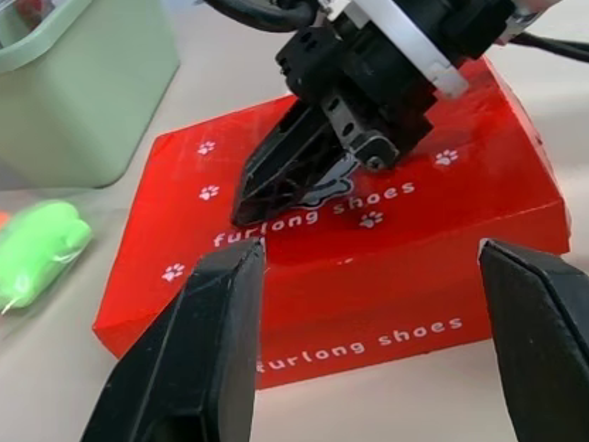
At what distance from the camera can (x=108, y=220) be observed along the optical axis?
464 mm

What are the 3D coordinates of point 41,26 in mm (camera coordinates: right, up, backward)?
(-195, 151, -442)

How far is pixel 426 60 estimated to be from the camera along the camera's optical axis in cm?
20.7

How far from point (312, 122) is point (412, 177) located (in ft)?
0.175

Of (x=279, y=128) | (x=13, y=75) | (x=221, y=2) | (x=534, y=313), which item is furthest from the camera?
(x=13, y=75)

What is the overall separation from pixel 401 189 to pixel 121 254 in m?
0.150

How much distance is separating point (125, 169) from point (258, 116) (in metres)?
0.212

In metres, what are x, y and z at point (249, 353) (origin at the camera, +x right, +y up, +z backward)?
(-0.006, -0.019, -0.082)

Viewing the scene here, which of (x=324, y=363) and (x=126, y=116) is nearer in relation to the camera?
(x=324, y=363)

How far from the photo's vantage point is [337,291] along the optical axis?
238 mm

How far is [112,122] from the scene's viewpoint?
50.2 centimetres

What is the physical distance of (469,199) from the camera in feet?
0.749

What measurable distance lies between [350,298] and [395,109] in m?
0.082

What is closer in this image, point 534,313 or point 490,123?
point 534,313

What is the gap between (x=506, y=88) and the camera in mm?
285

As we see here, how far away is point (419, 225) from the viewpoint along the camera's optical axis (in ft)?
0.746

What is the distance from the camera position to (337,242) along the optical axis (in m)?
0.238

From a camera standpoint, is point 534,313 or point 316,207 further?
point 316,207

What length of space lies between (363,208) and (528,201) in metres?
0.070

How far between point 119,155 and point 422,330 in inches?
13.72

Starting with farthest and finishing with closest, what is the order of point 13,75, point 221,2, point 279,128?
point 13,75 → point 279,128 → point 221,2

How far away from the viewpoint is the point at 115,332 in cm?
26.4

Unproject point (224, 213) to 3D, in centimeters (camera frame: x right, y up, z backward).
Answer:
(-3.5, 0.4, -28.6)
